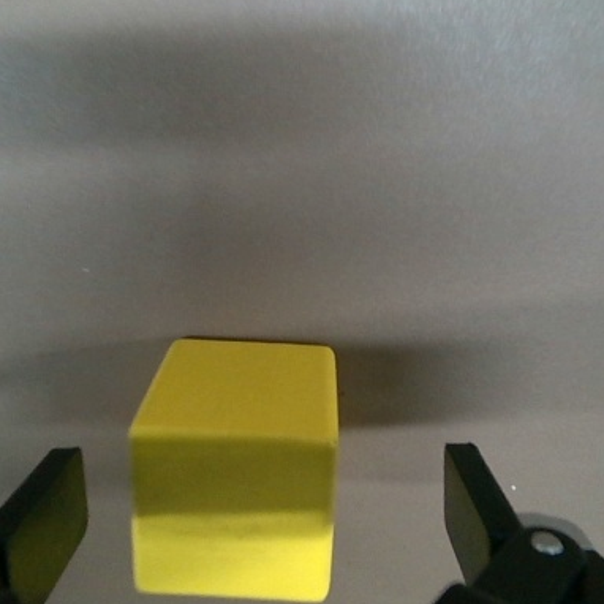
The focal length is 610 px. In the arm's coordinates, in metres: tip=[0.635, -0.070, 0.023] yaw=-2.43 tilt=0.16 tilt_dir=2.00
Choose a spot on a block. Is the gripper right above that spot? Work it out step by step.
Block: pixel (237, 486)
Going straight down, the gripper lands at: (265, 459)
Gap right in the image: about -0.005 m
Gap up in the image: about 0.003 m
Image right, in the arm's axes = (cos(yaw), sin(yaw)) = (cos(-2.43), sin(-2.43)) = (-0.757, -0.653)
Image up, in the arm's axes = (-sin(yaw), cos(yaw)) = (0.653, -0.757)
Move = gap right * image right + gap up * image up = -0.005 * (-0.757, -0.653) + 0.003 * (0.653, -0.757) = (0.006, 0.001) m
Goal = tip + move = (0.635, -0.070) + (0.006, 0.001) = (0.641, -0.069) m
Length of the move = sqrt(0.006^2 + 0.001^2) = 0.006 m
Lined up (within 0.02 m)? 0.006 < 0.02, so yes
